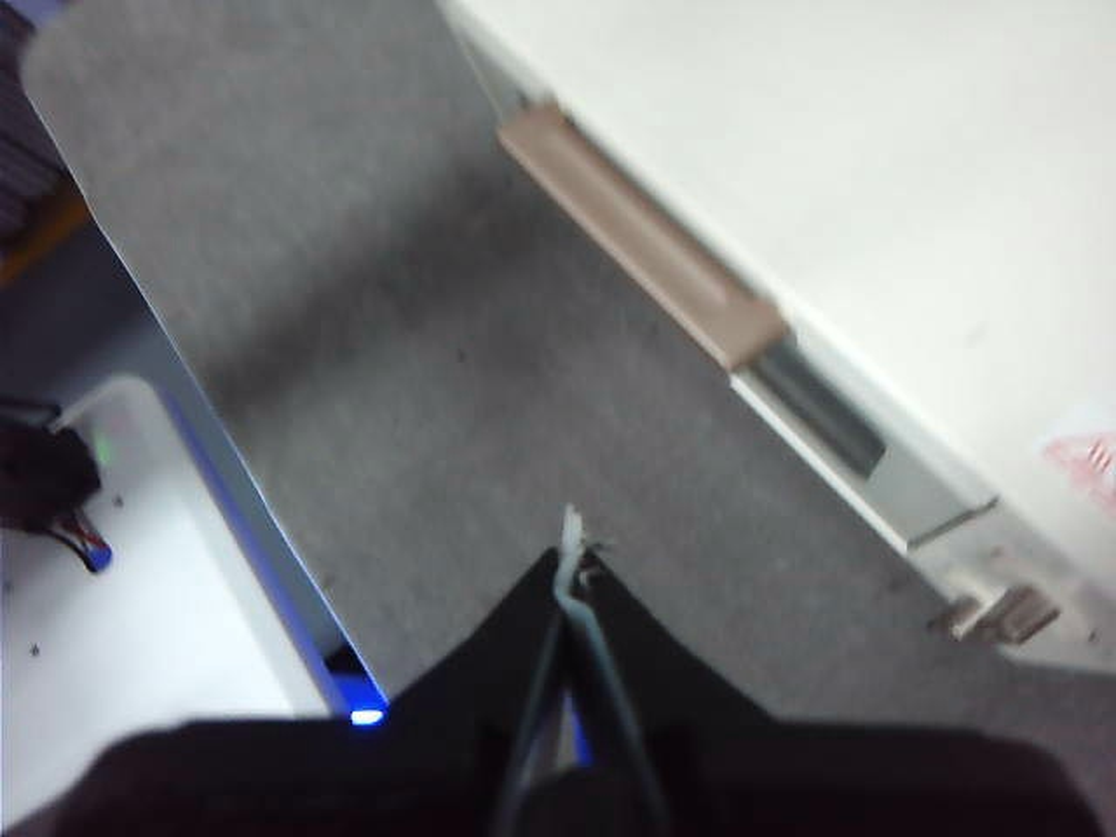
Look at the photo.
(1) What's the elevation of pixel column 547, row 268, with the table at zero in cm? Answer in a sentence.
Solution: Relative to the table, the height of pixel column 547, row 268 is 0.0 centimeters.
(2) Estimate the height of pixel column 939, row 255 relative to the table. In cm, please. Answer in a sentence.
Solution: Relative to the table, the height of pixel column 939, row 255 is 20.3 centimeters.
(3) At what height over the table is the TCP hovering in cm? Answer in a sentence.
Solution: The fingertips are 30.0 centimeters off the table.
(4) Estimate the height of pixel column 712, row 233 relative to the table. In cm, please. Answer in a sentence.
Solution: Measured up from the table, pixel column 712, row 233 is at 19.8 centimeters.
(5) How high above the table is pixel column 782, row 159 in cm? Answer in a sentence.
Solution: Pixel column 782, row 159 is 20.1 centimeters above the table.
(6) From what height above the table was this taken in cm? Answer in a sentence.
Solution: The camera is 43.3 centimeters above the table.
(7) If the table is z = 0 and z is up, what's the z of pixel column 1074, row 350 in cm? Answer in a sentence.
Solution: Measured up from the table, pixel column 1074, row 350 is at 20.5 centimeters.
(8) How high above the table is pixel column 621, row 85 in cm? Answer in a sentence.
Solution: Pixel column 621, row 85 is 19.9 centimeters above the table.
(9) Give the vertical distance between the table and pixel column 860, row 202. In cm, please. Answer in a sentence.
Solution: Relative to the table, the height of pixel column 860, row 202 is 20.2 centimeters.
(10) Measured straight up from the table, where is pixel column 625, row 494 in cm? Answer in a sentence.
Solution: Pixel column 625, row 494 is 0.0 centimeters above the table.
